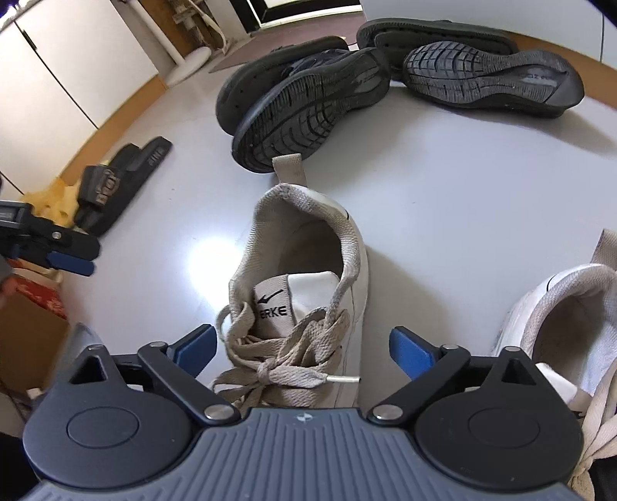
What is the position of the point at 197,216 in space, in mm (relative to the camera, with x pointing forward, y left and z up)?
(404, 163, 68)

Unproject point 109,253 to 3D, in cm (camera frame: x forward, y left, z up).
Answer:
(45.8, 37.9, 1.6)

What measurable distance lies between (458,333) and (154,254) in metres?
0.416

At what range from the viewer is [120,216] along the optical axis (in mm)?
510

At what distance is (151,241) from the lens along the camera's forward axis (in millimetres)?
418

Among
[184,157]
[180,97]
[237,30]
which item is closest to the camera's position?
[184,157]

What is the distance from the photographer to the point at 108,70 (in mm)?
694

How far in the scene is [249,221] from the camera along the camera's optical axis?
0.359 m

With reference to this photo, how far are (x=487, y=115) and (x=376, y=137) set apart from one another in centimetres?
18.0

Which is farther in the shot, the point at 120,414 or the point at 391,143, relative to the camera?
the point at 391,143

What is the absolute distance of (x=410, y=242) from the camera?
26.9cm

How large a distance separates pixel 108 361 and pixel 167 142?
64.8 centimetres

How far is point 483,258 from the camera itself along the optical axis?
234mm

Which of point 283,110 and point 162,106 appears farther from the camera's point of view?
point 162,106

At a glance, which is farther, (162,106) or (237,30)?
(237,30)

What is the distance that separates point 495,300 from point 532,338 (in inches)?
4.17

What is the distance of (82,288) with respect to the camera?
0.442m

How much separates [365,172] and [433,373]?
0.301m

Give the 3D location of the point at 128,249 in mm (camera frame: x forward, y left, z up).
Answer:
(436, 314, 21)

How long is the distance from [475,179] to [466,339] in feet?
0.603

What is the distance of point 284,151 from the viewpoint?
13.86 inches

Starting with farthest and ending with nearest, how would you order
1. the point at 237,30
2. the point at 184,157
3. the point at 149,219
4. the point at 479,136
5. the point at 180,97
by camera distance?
the point at 237,30
the point at 180,97
the point at 184,157
the point at 149,219
the point at 479,136

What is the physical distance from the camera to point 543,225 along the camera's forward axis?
221 millimetres
